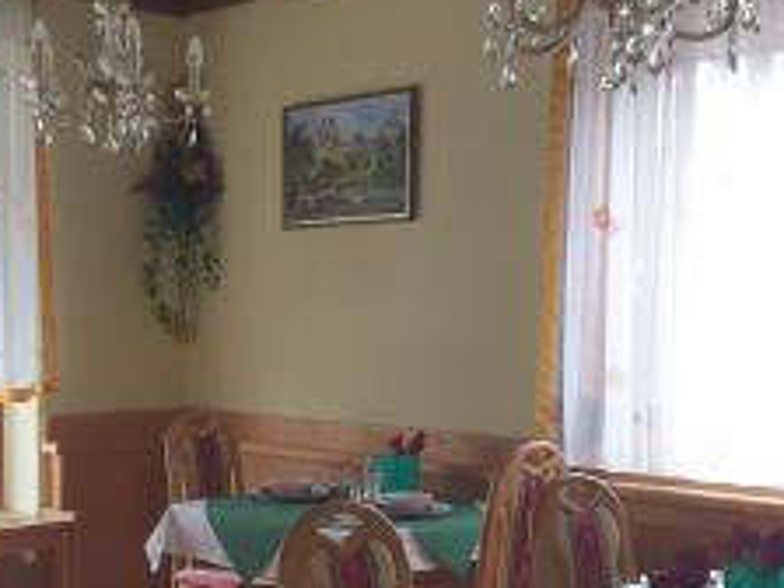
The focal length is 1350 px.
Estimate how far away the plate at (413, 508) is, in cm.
414.1
